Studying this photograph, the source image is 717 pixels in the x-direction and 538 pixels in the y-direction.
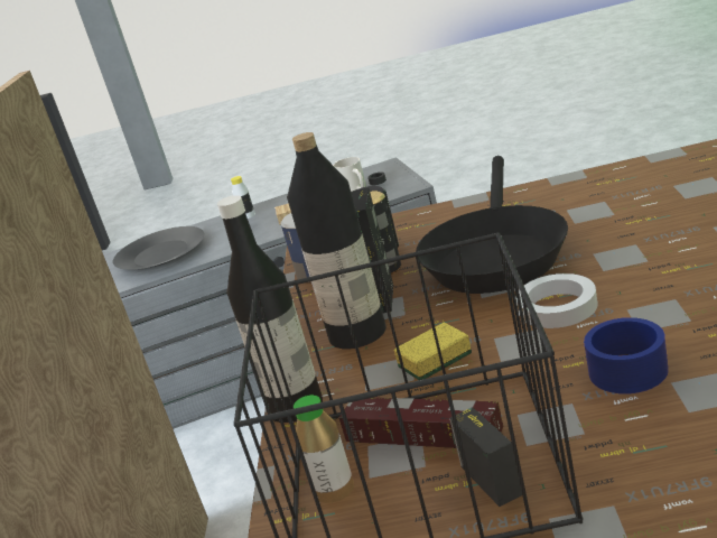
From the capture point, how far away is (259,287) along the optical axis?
43.50 inches

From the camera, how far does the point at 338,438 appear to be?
100.6 centimetres

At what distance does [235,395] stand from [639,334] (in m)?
1.495

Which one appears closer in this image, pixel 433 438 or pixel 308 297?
pixel 433 438

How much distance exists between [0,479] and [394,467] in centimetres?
54.6

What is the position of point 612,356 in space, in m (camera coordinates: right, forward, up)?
(0.295, 1.058, -0.102)

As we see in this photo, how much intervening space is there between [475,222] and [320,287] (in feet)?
1.209

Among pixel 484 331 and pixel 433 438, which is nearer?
pixel 433 438

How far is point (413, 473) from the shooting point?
2.845ft

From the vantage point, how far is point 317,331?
1388mm

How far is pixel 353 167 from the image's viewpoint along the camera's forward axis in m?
2.426

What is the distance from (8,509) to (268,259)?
19.53 inches

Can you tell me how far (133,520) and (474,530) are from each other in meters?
0.892

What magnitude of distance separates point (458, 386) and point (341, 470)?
0.218m

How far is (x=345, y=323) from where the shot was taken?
1297mm

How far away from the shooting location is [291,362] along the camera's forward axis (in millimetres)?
1151

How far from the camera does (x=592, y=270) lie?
1.351 m

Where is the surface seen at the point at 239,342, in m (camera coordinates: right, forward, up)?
(-0.311, 2.377, -0.191)

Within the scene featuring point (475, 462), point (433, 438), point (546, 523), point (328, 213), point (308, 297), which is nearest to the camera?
point (546, 523)

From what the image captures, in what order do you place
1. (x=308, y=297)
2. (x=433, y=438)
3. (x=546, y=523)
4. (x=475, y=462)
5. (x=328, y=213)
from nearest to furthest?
(x=546, y=523), (x=475, y=462), (x=433, y=438), (x=328, y=213), (x=308, y=297)

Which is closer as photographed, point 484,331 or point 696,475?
point 696,475

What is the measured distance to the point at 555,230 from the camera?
56.89 inches

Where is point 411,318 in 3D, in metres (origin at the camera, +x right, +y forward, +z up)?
(0.079, 1.352, -0.074)
